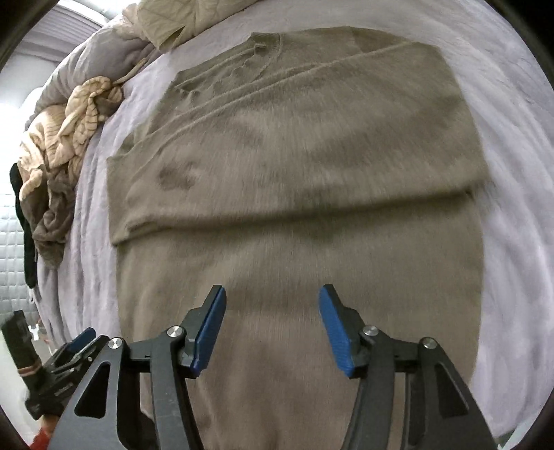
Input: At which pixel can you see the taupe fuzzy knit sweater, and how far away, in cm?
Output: (294, 194), 14 cm
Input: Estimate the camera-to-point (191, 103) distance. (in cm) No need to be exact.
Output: 20 cm
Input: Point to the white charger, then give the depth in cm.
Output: I can't answer that: there isn't a white charger in the photo.
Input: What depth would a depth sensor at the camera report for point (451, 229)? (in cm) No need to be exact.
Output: 10 cm
